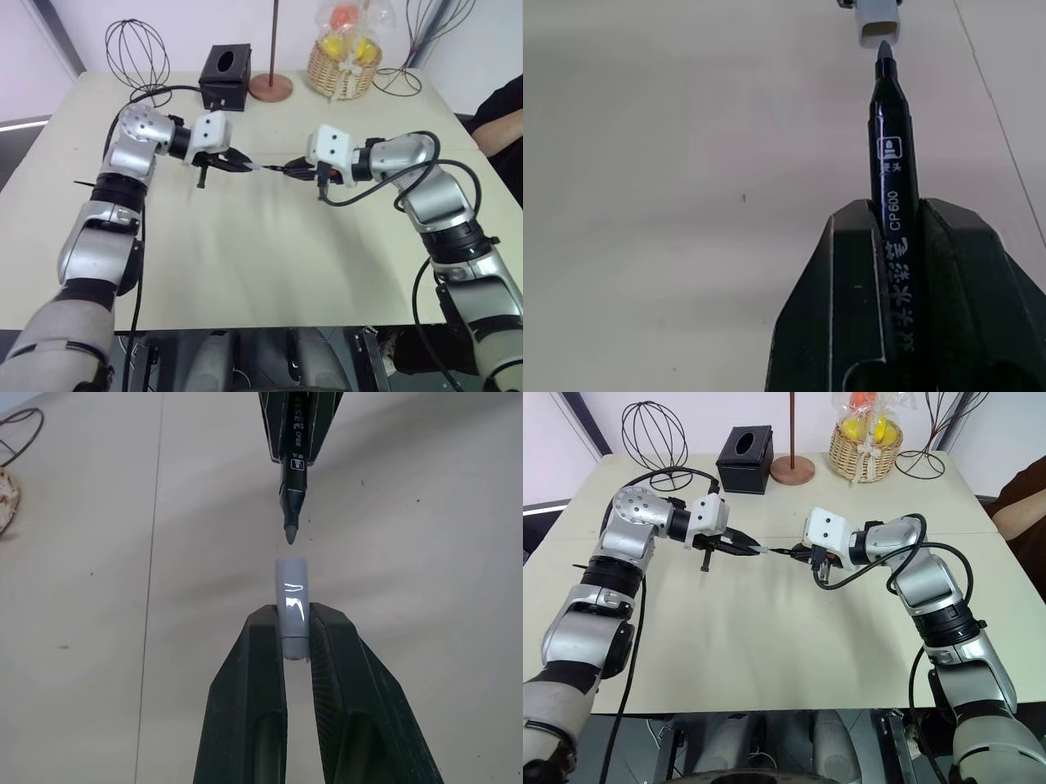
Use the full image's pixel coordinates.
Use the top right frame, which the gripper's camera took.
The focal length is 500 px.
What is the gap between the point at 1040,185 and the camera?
269 mm

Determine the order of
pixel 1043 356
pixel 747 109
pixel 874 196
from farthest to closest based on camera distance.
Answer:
pixel 747 109 → pixel 874 196 → pixel 1043 356

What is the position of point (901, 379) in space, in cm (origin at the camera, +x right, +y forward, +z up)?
(1.8, 7.6, -2.9)

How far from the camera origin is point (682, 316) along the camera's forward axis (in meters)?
0.198

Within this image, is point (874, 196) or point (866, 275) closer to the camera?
point (866, 275)

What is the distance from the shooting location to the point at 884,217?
0.296 feet

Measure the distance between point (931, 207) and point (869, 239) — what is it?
1.7 cm

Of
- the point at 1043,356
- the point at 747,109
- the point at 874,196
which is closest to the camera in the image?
the point at 1043,356

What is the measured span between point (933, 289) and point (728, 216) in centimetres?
14.9

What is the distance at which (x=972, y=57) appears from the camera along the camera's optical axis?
298mm

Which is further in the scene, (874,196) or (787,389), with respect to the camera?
(874,196)

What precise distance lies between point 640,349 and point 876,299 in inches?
5.83

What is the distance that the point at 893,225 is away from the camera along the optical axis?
0.089 metres

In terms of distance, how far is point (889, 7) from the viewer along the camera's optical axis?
126 mm

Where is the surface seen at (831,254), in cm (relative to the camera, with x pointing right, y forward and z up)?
(0.7, 7.3, -0.9)

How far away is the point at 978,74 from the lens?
0.962 ft

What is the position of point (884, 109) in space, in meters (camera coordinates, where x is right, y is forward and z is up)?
(0.021, 0.100, 0.018)

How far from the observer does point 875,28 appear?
127 mm

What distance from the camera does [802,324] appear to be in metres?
0.065

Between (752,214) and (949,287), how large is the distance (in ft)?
0.513

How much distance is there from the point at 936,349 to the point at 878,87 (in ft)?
0.187
